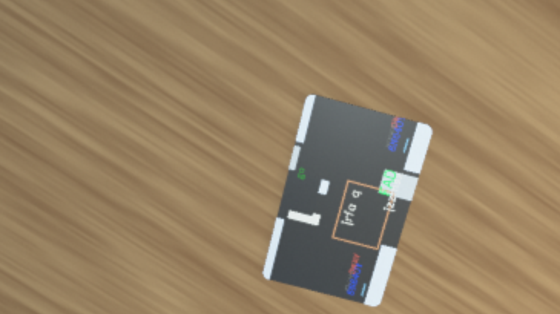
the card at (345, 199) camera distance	0.23 meters.
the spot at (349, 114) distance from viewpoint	0.23 meters.
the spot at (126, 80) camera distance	0.24 meters.
